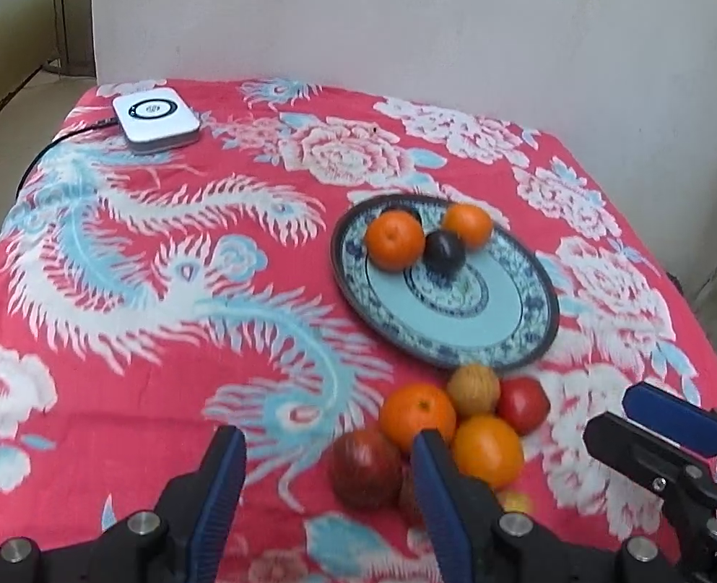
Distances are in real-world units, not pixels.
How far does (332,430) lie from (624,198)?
2.256 ft

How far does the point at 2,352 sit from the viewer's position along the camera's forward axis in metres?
0.169

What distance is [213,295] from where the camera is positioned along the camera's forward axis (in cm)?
22.5

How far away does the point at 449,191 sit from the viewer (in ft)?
1.156

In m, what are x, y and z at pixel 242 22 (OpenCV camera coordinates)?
(-0.106, -0.264, 0.363)

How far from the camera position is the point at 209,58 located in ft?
1.252

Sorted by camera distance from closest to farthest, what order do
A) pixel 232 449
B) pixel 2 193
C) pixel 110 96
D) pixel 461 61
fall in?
pixel 232 449, pixel 110 96, pixel 461 61, pixel 2 193

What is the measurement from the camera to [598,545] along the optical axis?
17.5 centimetres

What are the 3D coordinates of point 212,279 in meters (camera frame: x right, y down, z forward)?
(-0.079, -0.007, 0.231)

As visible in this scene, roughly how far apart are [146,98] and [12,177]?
3.880ft

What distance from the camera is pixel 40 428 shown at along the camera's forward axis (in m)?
0.153

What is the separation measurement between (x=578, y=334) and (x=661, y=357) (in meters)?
0.095

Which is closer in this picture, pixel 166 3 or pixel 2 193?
pixel 166 3

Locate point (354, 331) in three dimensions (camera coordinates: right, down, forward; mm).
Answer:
(-2, 21, 231)

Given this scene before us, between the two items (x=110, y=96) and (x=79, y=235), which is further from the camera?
(x=110, y=96)

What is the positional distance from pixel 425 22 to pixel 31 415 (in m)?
0.470

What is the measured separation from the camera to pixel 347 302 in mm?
244

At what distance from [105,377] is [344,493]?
0.399 feet

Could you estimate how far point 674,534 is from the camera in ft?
0.604

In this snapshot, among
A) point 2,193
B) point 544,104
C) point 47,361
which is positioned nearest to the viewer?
point 47,361

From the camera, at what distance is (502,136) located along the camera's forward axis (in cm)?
47.4

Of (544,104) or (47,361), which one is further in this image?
(544,104)

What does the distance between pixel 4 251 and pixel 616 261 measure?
47.8cm
